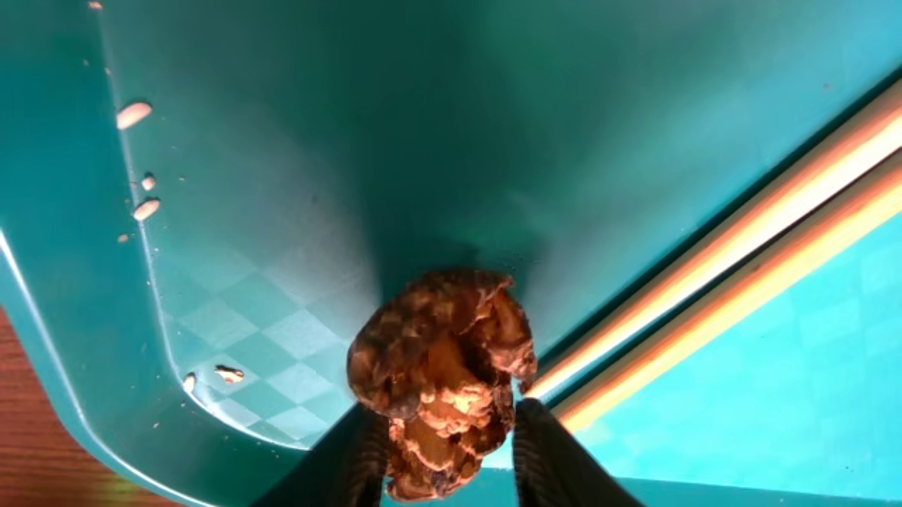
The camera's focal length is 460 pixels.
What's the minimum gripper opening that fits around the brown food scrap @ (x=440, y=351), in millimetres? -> about 30 mm
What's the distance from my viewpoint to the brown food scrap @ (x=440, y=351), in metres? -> about 0.079 m
